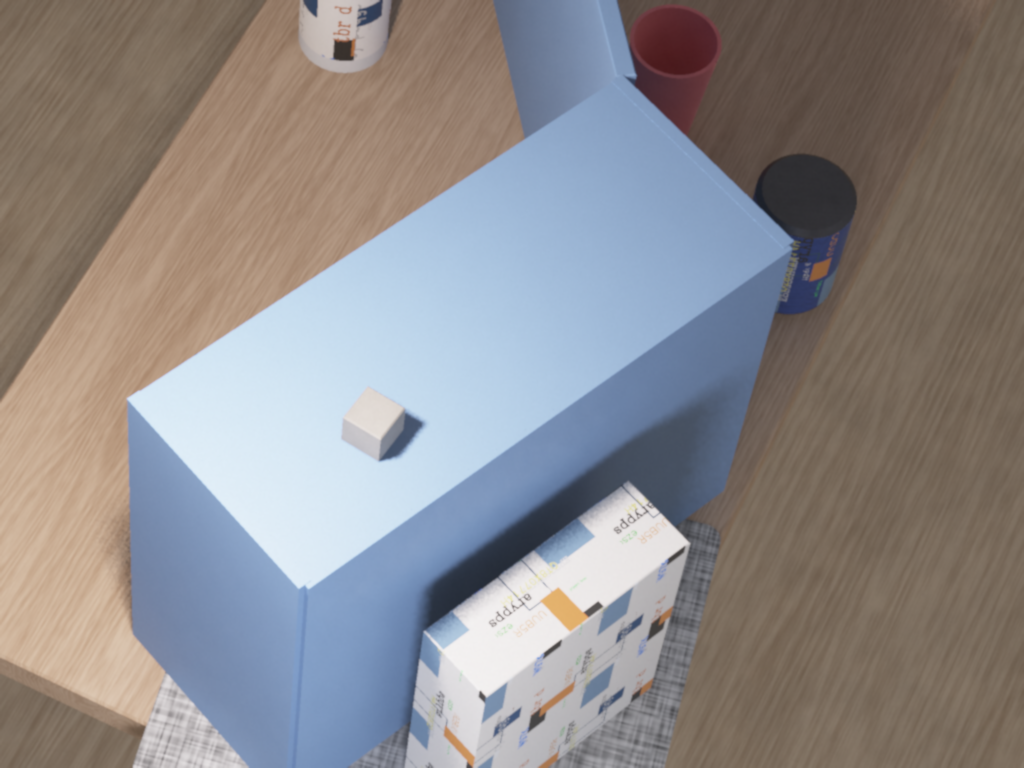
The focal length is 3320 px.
**Question:** State how much farther from the camera pixel (691, 692) is than the cup at pixel (674, 59). Give it in metres.
**Answer:** 0.81

**Question:** Determine whether the can at pixel (809, 220) is positioned farther from the camera than the block at pixel (373, 423). Reply YES or NO.
**Answer:** YES.

**Question:** Would the box at pixel (550, 643) be more than 4 m from the camera in this shot? Reply YES or NO.
**Answer:** NO.

**Question:** Find the depth of pixel (757, 141). Give it in metres.
**Answer:** 2.55

**Question:** What's the z-distance of pixel (833, 207) from the camera? Give it in metres.
**Answer:** 2.39

**Question:** How far is it from the box at pixel (550, 643) over to pixel (833, 207)? Give it in metres.
**Answer:** 0.48

